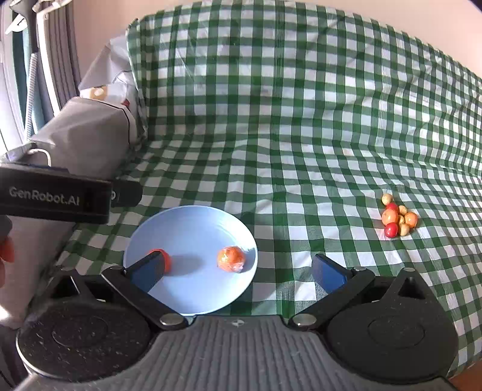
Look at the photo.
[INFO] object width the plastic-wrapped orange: 0.038 m
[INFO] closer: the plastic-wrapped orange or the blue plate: the plastic-wrapped orange
